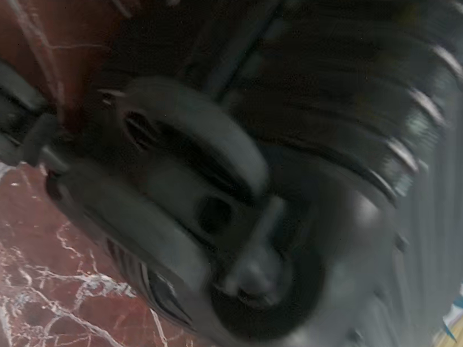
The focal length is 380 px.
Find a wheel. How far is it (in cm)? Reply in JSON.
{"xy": [171, 119], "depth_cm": 10.5}
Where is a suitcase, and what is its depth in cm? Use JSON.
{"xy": [314, 100], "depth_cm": 14.9}
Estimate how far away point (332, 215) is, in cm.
13.5
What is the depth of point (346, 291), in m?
0.135
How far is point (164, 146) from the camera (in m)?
0.119
